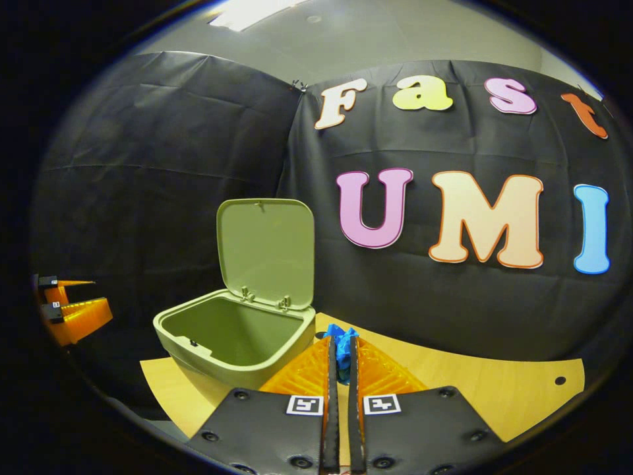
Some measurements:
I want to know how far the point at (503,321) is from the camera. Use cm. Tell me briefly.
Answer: 38.6 cm, roughly.
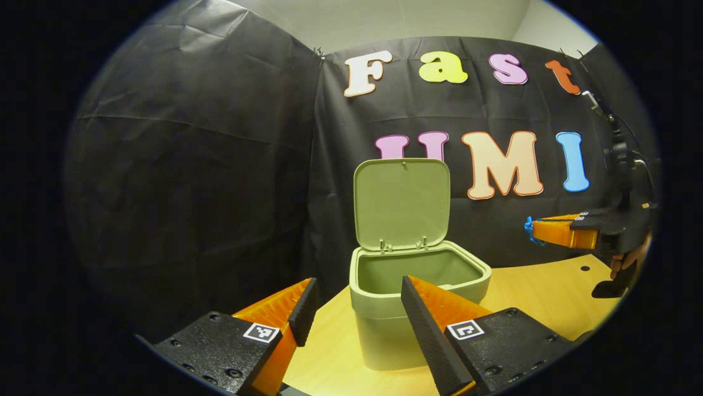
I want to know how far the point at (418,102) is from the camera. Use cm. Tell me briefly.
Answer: 74.0 cm, roughly.
